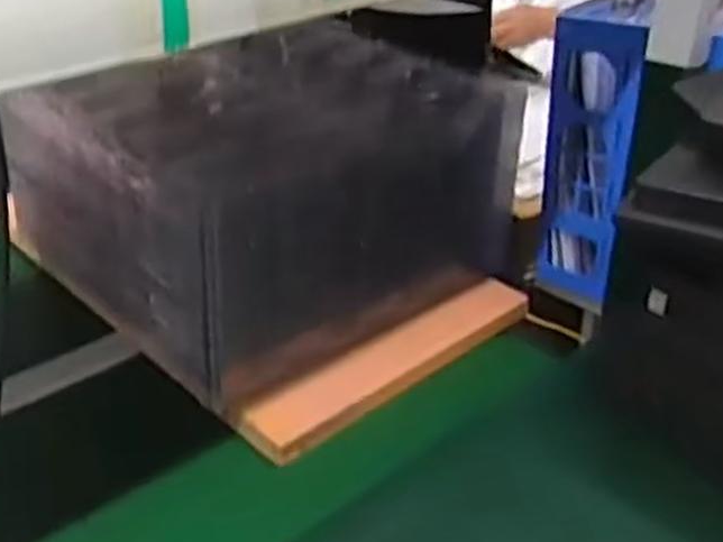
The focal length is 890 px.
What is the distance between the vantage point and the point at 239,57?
4.263 feet

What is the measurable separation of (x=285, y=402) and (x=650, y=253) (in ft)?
1.110

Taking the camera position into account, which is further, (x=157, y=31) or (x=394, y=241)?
(x=394, y=241)

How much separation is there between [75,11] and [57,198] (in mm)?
548

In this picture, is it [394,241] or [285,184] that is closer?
[285,184]

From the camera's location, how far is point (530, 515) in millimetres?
720

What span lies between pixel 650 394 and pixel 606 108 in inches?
11.55

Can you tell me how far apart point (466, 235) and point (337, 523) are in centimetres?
39.3

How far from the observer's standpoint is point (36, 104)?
901 mm

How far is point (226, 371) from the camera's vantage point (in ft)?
2.660

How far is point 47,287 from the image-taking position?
104.1 centimetres

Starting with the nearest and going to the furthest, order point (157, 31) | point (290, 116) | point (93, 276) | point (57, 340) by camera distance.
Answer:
point (157, 31)
point (290, 116)
point (93, 276)
point (57, 340)

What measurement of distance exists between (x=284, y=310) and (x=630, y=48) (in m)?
0.428

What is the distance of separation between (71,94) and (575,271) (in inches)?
23.71

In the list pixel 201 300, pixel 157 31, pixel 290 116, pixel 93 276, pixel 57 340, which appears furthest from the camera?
pixel 57 340

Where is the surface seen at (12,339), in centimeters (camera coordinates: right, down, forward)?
(-40.3, 8.0, 100.3)

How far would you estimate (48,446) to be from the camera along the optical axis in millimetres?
951

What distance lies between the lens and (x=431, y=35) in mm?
1139

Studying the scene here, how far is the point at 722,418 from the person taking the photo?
0.786 metres

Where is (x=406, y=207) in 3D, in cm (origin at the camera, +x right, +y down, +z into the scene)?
(4.3, -6.4, 87.8)

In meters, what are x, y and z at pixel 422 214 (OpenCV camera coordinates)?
(0.059, -0.057, 0.895)

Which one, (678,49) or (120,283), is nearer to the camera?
(678,49)

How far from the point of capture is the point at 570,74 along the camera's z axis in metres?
0.958
